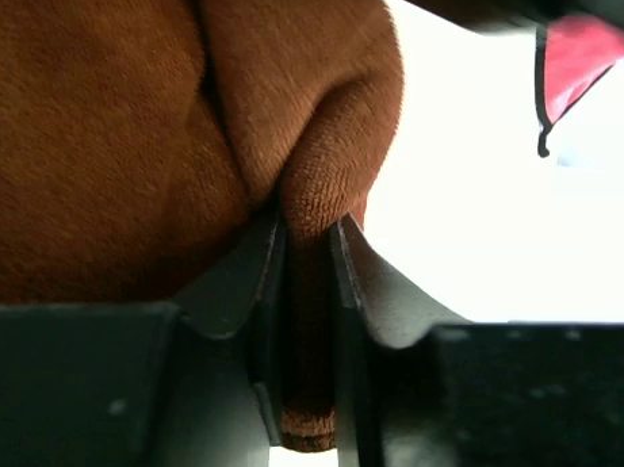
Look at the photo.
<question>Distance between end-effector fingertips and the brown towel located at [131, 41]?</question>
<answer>67 millimetres</answer>
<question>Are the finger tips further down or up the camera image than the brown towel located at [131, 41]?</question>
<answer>down</answer>
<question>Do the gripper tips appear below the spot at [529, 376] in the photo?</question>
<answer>no</answer>
